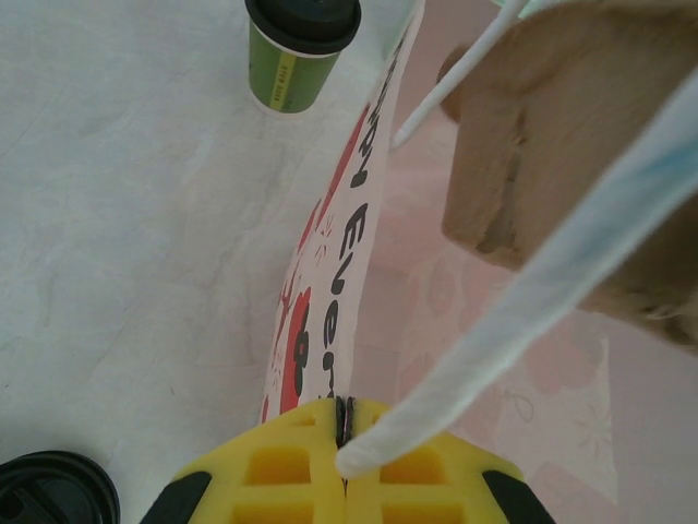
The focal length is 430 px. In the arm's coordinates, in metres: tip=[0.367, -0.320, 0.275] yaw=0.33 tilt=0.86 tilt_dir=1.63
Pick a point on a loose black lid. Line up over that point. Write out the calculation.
Loose black lid: at (49, 495)
Spot straight below the gripper: (346, 425)
Gap right in the image ≈ -0.114 m
Gap up in the image ≈ -0.038 m
Image right, in the arm's axes = (cos(yaw), sin(yaw)) = (cos(0.33), sin(0.33)) = (0.946, 0.324)
Image up, in the arm's axes = (-sin(yaw), cos(yaw)) = (-0.324, 0.946)
Move = gap right × image right + gap up × image up = -0.114 × (0.946, 0.324) + (-0.038) × (-0.324, 0.946) = (-0.096, -0.073) m
Goal = tip + move = (0.367, -0.320) + (-0.096, -0.073) = (0.271, -0.393) m
Distance to move = √((-0.096)² + (-0.073)²) = 0.121 m
Lined up before moving (within 0.02 m)? 0.121 ≥ 0.02, so no
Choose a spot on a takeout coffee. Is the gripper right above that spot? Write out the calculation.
Takeout coffee: at (302, 49)
Spot straight below the gripper: (346, 425)
Gap right in the image ≈ 0.013 m, after correcting for the viewing angle (in raw pixels, the point is left of the landing spot)
Gap up in the image ≈ 0.259 m
Image right, in the arm's axes = (cos(yaw), sin(yaw)) = (cos(0.33), sin(0.33)) = (0.946, 0.324)
Image up, in the arm's axes = (-sin(yaw), cos(yaw)) = (-0.324, 0.946)
Move = gap right × image right + gap up × image up = 0.013 × (0.946, 0.324) + 0.259 × (-0.324, 0.946) = (-0.072, 0.249) m
Goal = tip + move = (0.367, -0.320) + (-0.072, 0.249) = (0.295, -0.071) m
Distance to move = √((-0.072)² + 0.249²) = 0.259 m
Lined up (within 0.02 m)? 0.259 ≥ 0.02, so no
